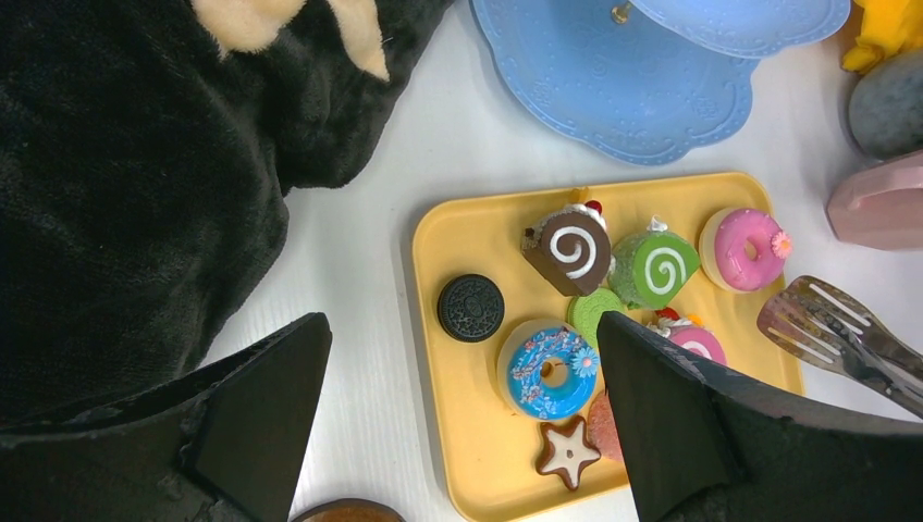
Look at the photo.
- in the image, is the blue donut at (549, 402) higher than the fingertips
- No.
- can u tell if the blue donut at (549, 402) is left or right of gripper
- Right.
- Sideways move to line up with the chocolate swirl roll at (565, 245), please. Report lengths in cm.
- 6.7 cm to the right.
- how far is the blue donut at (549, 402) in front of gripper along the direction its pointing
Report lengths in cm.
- 4.3 cm.
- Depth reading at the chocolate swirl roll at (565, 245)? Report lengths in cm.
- 31.5 cm.
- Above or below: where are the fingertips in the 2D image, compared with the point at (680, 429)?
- Above.
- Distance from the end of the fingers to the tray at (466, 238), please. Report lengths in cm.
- 18.6 cm.
